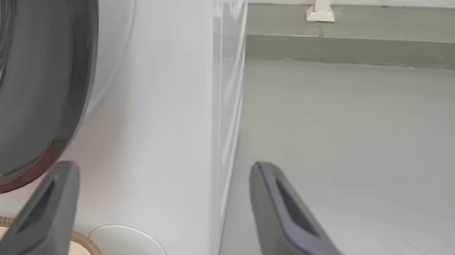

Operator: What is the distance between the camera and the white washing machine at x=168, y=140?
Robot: Approximately 43.9 cm
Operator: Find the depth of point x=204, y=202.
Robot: Approximately 48.1 cm
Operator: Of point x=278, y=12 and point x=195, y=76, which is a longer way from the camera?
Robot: Point x=278, y=12
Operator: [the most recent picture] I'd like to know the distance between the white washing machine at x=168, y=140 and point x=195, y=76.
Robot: Approximately 8.1 cm
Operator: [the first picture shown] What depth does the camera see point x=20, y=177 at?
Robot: Approximately 40.0 cm
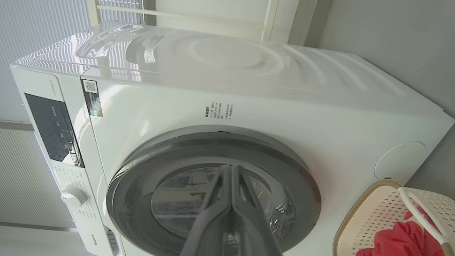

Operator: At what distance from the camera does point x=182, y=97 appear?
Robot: Approximately 39.5 cm
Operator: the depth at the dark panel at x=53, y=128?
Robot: Approximately 42.7 cm
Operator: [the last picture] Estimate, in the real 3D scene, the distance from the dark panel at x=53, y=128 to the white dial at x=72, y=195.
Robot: Approximately 16.9 cm
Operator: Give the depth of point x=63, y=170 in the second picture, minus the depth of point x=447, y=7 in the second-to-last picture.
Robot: -89.1 cm
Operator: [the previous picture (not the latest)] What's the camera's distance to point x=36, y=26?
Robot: Approximately 31.1 cm
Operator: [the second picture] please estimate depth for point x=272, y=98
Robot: Approximately 40.7 cm
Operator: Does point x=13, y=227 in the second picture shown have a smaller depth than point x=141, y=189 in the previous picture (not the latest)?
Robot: Nope
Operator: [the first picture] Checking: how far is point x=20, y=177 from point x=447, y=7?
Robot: Approximately 133.5 cm
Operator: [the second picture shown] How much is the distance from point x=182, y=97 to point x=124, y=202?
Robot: Approximately 24.7 cm
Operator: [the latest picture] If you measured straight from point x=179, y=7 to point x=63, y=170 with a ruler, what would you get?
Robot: Approximately 104.1 cm
